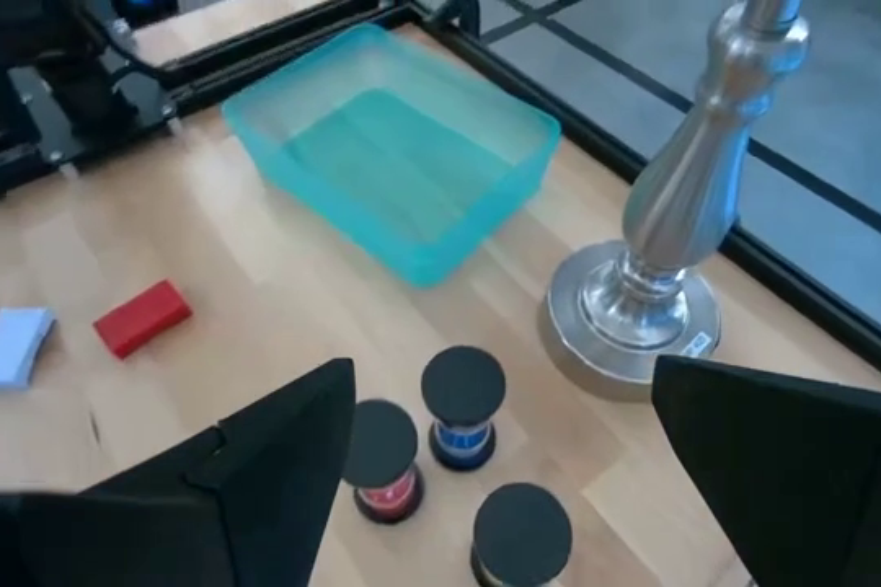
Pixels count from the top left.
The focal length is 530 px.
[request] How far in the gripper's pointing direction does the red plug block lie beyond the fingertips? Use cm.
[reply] around 28.4cm
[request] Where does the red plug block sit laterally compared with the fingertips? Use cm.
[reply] left 24.8cm
